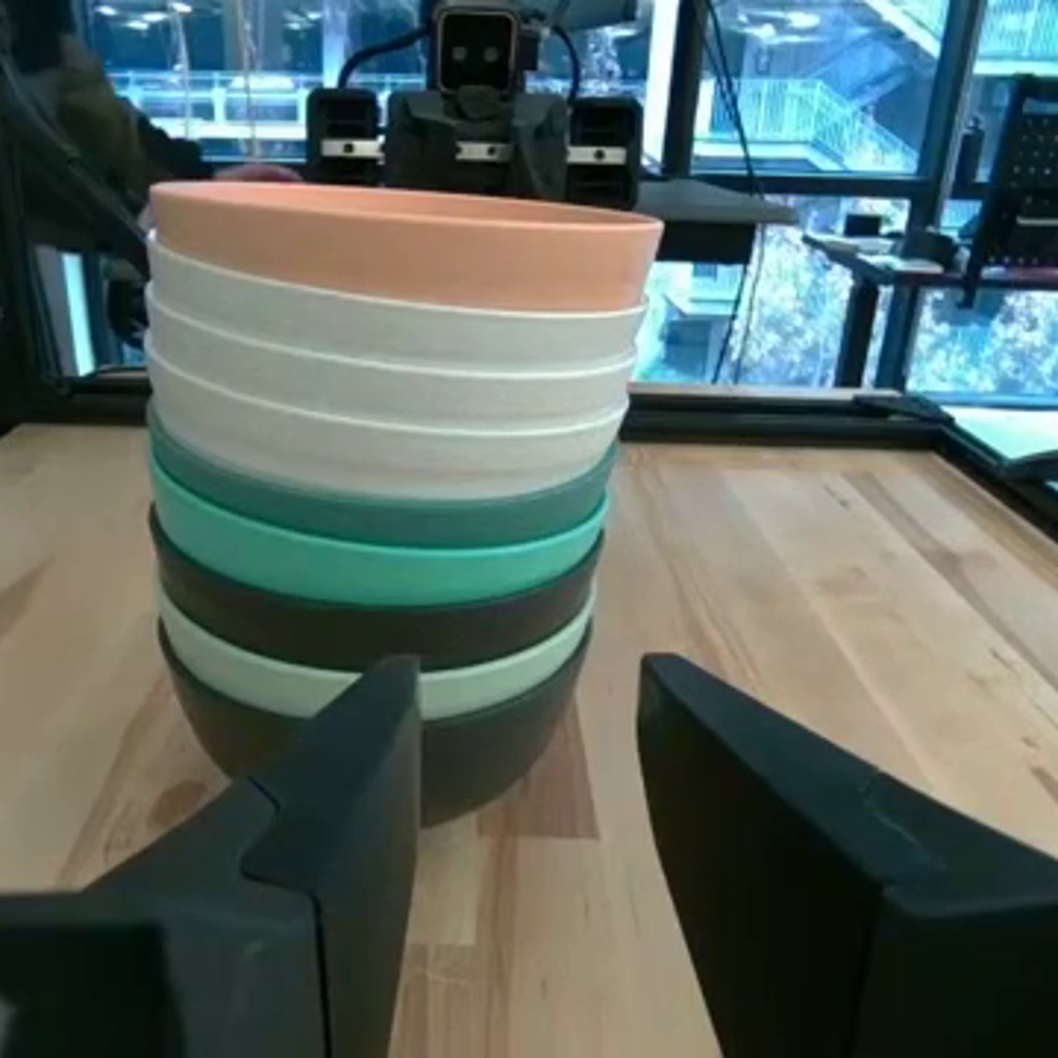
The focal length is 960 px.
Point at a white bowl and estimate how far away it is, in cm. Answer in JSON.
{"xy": [304, 318], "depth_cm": 22.9}
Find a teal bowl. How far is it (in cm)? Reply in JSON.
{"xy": [310, 568], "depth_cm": 25.5}
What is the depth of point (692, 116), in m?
1.48
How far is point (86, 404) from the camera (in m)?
0.77
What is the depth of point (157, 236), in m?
0.25
